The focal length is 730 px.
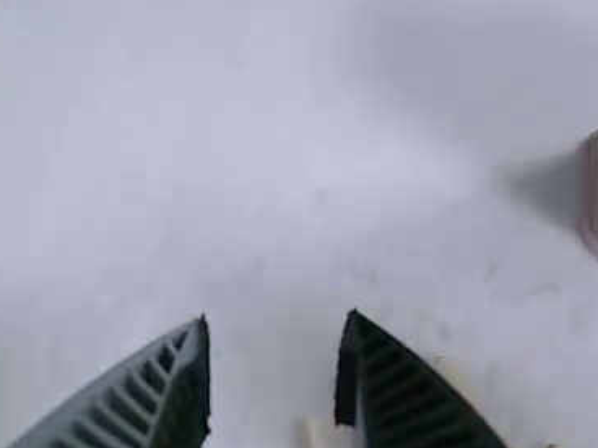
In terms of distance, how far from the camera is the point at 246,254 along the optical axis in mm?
293

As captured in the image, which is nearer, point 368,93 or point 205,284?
point 205,284

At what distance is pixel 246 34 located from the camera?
35.8cm

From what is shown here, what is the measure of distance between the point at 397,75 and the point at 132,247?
149 mm

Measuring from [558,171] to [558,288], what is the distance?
0.06m

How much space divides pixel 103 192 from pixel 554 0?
0.24m

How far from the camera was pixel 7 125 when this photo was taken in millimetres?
323

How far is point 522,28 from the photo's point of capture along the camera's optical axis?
1.200 feet

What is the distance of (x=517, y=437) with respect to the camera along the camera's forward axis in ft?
0.85

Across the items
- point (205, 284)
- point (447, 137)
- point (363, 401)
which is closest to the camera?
point (363, 401)

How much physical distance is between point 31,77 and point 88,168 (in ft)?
0.21

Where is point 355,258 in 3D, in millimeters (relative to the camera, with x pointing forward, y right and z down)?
(294, 22, 14)

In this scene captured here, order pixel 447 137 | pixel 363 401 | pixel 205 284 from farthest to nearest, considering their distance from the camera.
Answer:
pixel 447 137 → pixel 205 284 → pixel 363 401

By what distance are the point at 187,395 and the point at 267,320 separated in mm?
163

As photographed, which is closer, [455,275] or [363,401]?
[363,401]

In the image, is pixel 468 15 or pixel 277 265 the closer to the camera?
pixel 277 265

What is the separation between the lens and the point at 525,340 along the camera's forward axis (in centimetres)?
27.9

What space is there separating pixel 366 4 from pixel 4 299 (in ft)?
0.74

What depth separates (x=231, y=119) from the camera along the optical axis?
329 mm

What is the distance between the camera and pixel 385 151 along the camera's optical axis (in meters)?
0.32

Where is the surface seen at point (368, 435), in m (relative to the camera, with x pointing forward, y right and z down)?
(0.099, 0.009, 0.028)

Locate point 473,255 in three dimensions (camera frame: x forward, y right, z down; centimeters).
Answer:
(29.7, 6.9, 1.2)

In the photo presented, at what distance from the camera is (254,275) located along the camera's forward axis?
0.945ft
